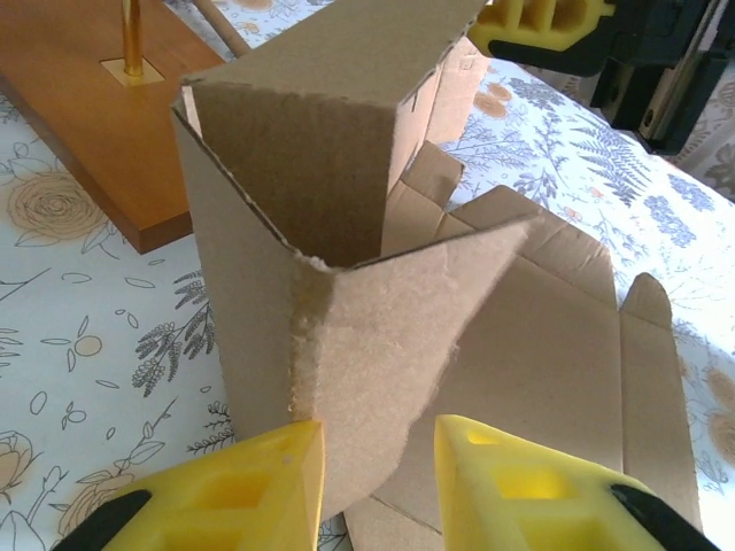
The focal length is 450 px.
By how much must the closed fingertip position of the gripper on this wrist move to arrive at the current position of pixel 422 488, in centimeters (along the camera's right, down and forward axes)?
(2.0, 5.6, 9.6)

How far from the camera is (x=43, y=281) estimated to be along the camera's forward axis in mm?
185

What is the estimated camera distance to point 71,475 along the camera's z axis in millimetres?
151

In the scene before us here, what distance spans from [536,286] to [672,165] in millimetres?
345

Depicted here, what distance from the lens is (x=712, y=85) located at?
0.14 metres

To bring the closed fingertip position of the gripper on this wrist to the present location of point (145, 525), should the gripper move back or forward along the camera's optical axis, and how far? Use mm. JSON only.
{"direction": "back", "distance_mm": 37}

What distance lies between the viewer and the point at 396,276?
0.226 ft

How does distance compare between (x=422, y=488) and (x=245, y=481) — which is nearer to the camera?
(x=245, y=481)

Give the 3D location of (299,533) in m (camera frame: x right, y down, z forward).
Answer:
(-0.012, 0.041, 0.072)

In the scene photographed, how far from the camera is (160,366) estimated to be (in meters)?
0.18

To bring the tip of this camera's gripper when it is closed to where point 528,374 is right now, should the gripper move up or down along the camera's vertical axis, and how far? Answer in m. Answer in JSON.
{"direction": "down", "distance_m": 0.020}

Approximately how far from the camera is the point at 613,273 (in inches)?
13.21

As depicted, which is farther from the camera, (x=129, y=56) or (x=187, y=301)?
(x=129, y=56)

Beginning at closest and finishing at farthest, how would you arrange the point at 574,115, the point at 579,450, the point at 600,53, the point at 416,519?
the point at 600,53 → the point at 416,519 → the point at 579,450 → the point at 574,115

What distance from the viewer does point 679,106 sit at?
0.490ft

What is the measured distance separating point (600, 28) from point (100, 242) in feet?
0.71

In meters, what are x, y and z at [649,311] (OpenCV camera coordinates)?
(0.197, 0.025, 0.315)

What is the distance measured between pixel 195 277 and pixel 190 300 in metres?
0.01

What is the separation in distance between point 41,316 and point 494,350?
214 mm

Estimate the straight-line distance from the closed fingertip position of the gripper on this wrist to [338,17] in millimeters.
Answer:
97

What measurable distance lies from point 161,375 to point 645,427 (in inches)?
10.15

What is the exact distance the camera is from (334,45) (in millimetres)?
90

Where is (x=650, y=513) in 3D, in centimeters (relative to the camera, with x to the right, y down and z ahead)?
(3.6, 3.0, 5.6)

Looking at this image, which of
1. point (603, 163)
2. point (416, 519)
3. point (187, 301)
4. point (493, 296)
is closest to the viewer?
point (416, 519)

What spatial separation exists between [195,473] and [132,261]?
6.44 inches

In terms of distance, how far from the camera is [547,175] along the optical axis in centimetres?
38.9

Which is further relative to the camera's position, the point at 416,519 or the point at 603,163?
the point at 603,163
